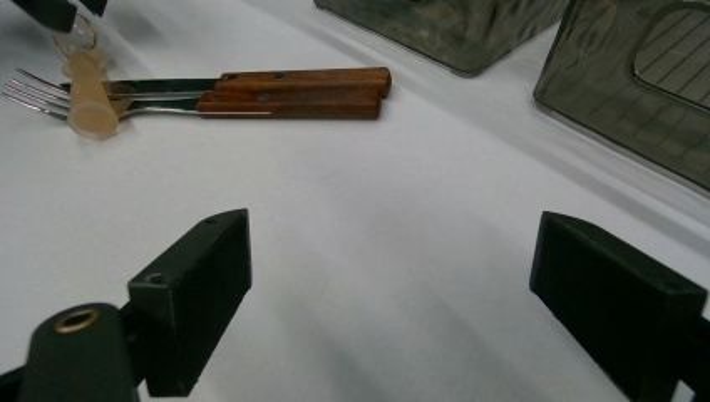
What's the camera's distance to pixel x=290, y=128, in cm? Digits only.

19.0

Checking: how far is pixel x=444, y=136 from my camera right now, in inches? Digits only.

7.0

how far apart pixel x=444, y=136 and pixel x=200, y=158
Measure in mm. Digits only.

121

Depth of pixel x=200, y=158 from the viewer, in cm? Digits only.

18.1

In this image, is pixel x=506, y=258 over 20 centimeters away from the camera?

no

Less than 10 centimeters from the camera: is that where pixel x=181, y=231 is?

no

